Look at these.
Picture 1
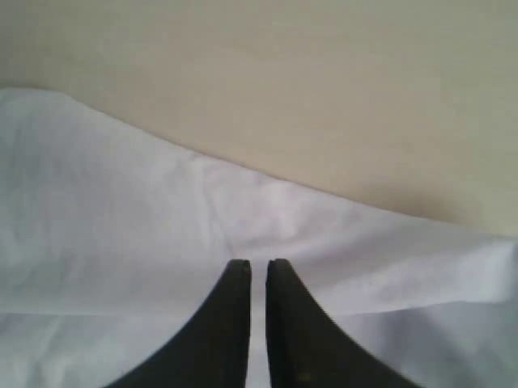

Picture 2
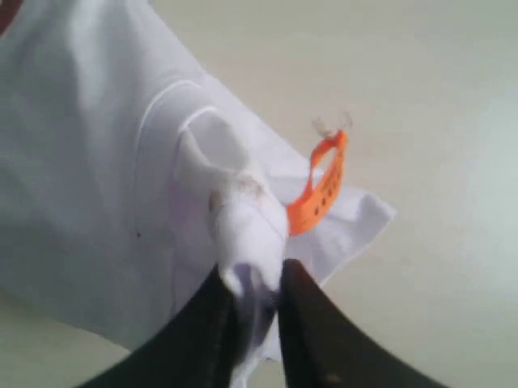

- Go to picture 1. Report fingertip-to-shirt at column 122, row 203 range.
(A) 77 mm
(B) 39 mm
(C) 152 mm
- C
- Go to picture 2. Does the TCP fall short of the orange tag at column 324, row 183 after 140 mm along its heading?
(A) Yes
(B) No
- A
